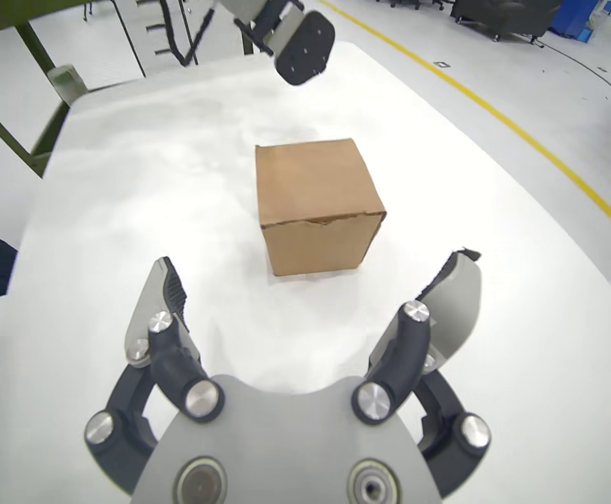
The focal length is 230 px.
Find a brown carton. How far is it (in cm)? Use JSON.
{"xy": [321, 209], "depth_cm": 15.0}
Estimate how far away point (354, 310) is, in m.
0.196
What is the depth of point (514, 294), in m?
0.197
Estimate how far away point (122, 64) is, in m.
1.982
